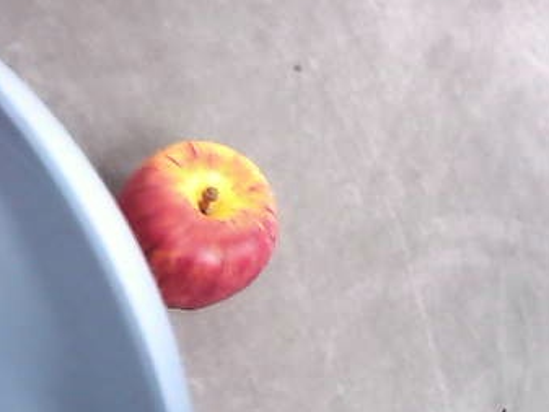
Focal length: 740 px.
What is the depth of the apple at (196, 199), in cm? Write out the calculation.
Actual size ≈ 7.4 cm
Opposite edges: (171, 144), (239, 290)
Size in the image = √((239 - 171)² + (290 - 144)²) = 161 px
Distance = focal length · actual size / size in the image = 740 · 7.4 / 161 = 34.0 cm
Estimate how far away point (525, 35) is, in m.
0.620
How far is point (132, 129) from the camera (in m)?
0.399
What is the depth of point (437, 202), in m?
0.497
